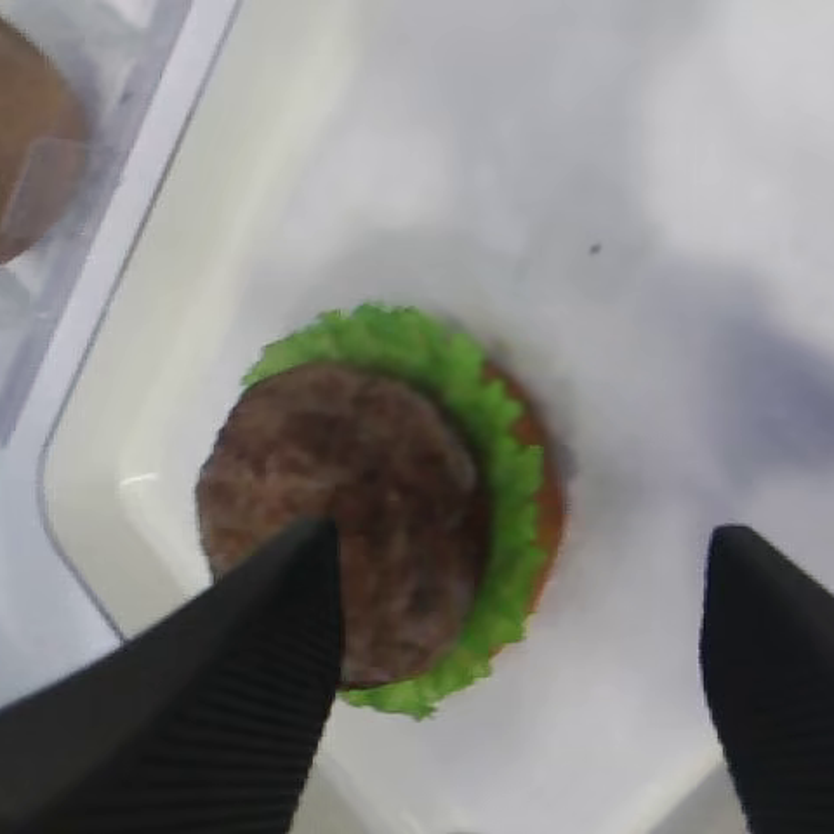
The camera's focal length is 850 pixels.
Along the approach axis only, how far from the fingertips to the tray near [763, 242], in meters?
0.096
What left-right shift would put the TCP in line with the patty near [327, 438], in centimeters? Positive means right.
-4.9
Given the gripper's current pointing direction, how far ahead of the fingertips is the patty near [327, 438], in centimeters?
8.3
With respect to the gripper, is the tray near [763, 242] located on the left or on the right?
right
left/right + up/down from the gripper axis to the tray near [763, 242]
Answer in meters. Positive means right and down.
[0.055, -0.027]
